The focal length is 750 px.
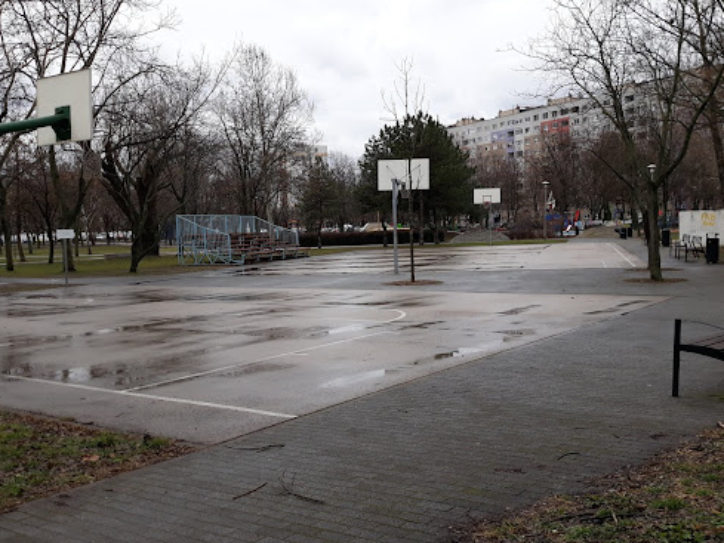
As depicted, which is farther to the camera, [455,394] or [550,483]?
[455,394]

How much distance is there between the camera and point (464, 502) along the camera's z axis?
15.7ft

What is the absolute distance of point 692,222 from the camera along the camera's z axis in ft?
141

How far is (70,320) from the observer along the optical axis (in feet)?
56.9

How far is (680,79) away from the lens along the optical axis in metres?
22.5

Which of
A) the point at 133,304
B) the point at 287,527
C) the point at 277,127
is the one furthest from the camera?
the point at 277,127

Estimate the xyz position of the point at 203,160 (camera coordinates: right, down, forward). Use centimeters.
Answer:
(-1125, -788, 5321)

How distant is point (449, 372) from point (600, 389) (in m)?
1.99

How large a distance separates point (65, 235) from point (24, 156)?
19.4 meters

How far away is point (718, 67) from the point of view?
2690 cm

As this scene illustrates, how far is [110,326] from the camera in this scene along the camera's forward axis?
15904 millimetres

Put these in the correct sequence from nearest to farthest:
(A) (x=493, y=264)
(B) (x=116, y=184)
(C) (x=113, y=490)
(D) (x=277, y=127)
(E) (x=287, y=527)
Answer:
(E) (x=287, y=527)
(C) (x=113, y=490)
(A) (x=493, y=264)
(B) (x=116, y=184)
(D) (x=277, y=127)

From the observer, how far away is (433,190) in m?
65.1

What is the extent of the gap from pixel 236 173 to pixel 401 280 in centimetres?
3814

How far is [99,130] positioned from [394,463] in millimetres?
33385

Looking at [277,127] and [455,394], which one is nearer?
[455,394]

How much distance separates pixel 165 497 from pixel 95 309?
15654 millimetres

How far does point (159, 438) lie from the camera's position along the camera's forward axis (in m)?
6.69

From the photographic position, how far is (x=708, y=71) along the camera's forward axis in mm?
26326

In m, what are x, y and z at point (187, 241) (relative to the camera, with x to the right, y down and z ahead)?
(-10.47, -1.78, 44.98)

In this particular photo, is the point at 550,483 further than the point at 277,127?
No

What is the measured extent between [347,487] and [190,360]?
643 centimetres

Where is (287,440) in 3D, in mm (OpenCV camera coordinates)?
(-636, 1447, 6482)
